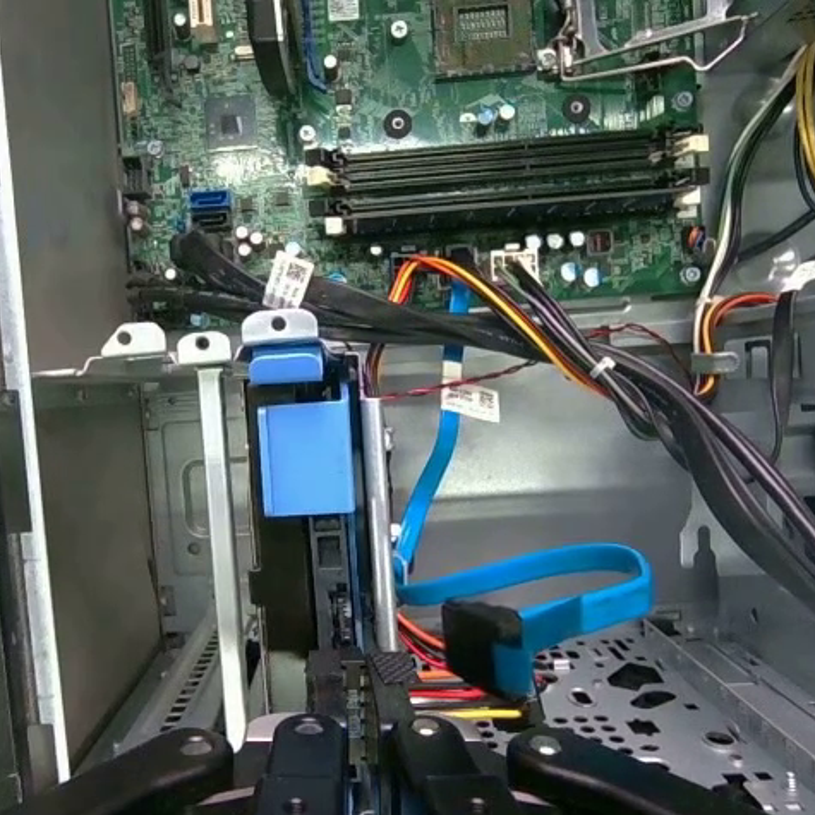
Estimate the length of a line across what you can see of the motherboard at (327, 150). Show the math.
True size ~ 24.1 cm
Endpoints: (120, 150), (704, 150)
Size in the image = 704 - 120 = 584 px
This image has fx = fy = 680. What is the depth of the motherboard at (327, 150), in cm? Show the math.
Depth = focal length * true size / size in the image = 680 * 24.1 / 584 = 28.1 cm
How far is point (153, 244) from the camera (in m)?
0.297
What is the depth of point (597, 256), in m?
0.288
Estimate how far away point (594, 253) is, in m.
0.284
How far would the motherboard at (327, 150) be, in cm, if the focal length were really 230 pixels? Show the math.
Depth = focal length * true size / size in the image = 230 * 24.1 / 584 = 9.5 cm
